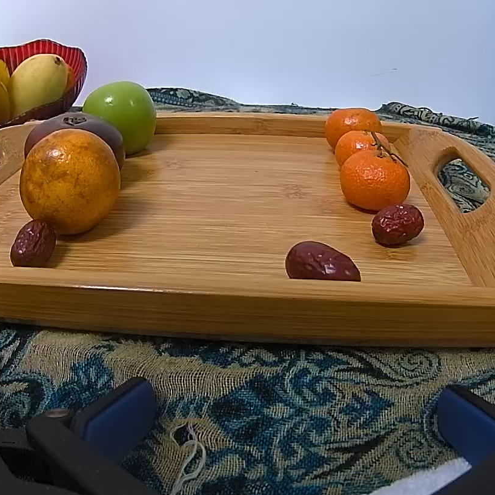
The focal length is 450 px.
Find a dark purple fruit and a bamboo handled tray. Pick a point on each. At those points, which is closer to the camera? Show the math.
Dark purple fruit: pixel (307, 261), depth ≈ 17.8 cm
Bamboo handled tray: pixel (212, 206), depth ≈ 24.8 cm
Compare the depths: 17.8 < 24.8
Closer: dark purple fruit
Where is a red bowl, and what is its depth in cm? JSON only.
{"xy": [65, 102], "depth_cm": 49.5}
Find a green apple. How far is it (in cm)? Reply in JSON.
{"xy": [125, 105], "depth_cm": 29.3}
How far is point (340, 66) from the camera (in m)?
0.68
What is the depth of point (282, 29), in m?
0.65
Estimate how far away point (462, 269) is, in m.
0.21
